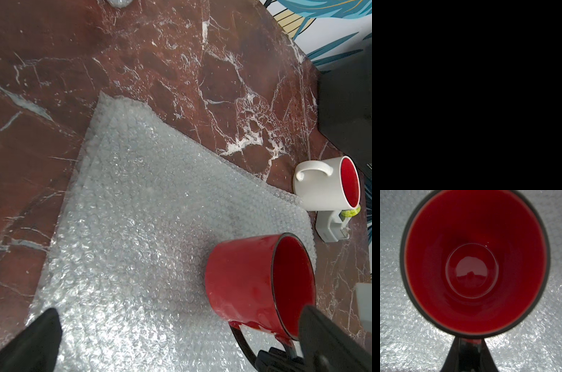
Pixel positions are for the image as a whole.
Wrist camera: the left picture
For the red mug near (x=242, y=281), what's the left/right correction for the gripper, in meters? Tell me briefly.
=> Roughly 0.061 m right for the red mug near (x=242, y=281).
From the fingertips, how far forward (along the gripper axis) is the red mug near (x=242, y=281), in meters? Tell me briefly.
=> About 0.103 m along the axis.
